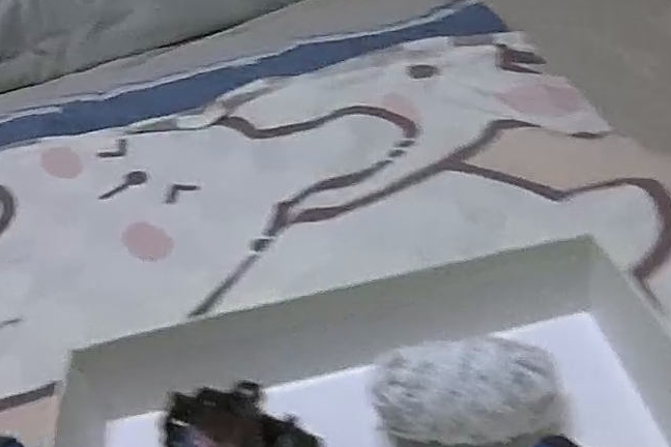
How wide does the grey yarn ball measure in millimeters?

46

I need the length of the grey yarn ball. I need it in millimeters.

80

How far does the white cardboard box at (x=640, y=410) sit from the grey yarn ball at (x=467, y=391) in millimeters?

92

